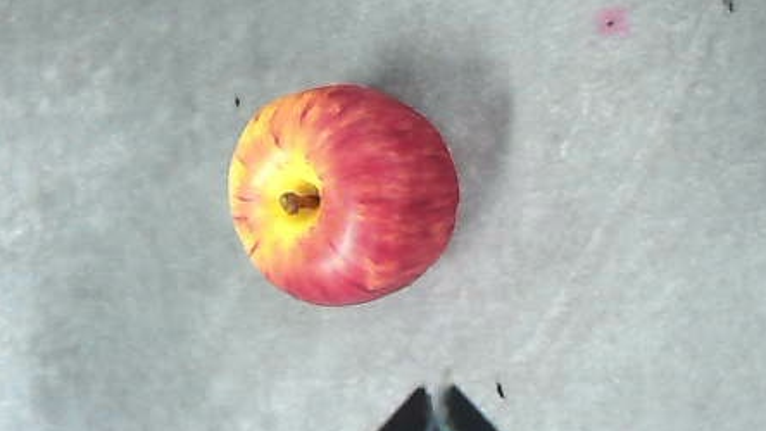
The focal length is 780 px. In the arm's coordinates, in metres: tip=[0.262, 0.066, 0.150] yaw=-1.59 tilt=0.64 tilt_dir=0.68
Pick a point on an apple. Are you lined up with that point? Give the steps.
Apple: pixel (344, 195)
Going straight down, the gripper lands at: (620, 372)
Gap right in the image ≈ -0.068 m
Gap up in the image ≈ 0.054 m
Image right, in the arm's axes = (cos(yaw), sin(yaw)) = (cos(-1.59), sin(-1.59)) = (-0.019, -1.000)
Image up, in the arm's axes = (-sin(yaw), cos(yaw)) = (1.000, -0.019)
Move = gap right * image right + gap up * image up = -0.068 * (-0.019, -1.000) + 0.054 * (1.000, -0.019) = (0.055, 0.067) m
Goal = tip + move = (0.262, 0.066) + (0.055, 0.067) = (0.317, 0.133) m
Length of the move = sqrt(0.055^2 + 0.067^2) = 0.087 m
Lined up (within 0.02 m)? 0.087 >= 0.02, so no
